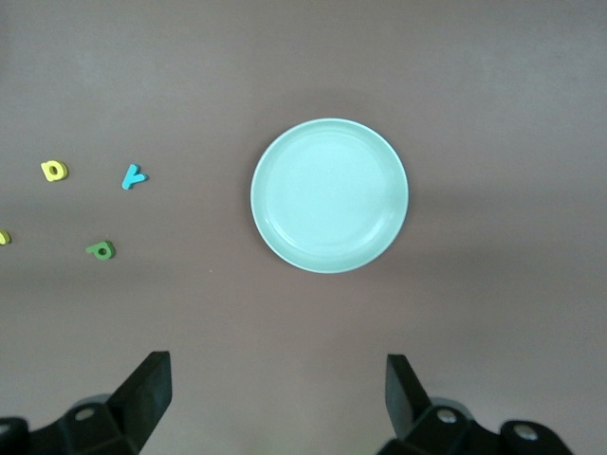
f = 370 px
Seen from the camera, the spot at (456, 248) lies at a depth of 20.0 inches.
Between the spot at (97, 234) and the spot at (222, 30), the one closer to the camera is the spot at (222, 30).
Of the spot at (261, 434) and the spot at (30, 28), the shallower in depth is the spot at (30, 28).
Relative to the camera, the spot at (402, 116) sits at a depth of 18.1 inches.
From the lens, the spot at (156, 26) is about 16.9 inches away.
